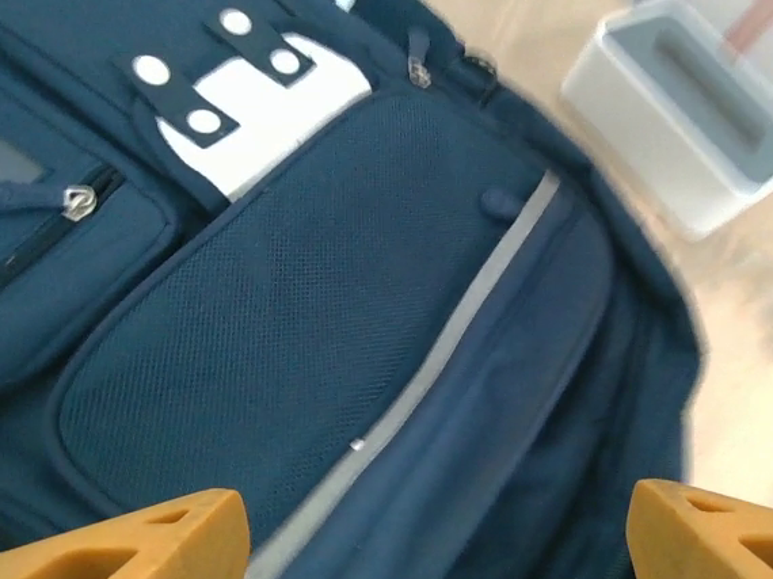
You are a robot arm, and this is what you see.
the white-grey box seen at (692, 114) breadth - 17.6 cm
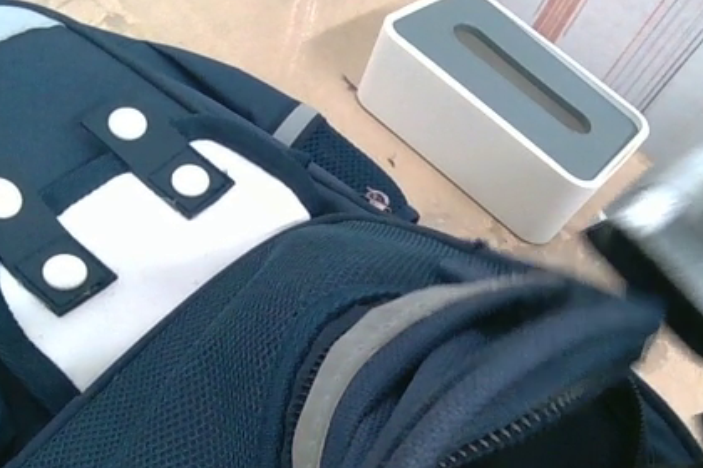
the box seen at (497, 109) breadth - 17.9 cm
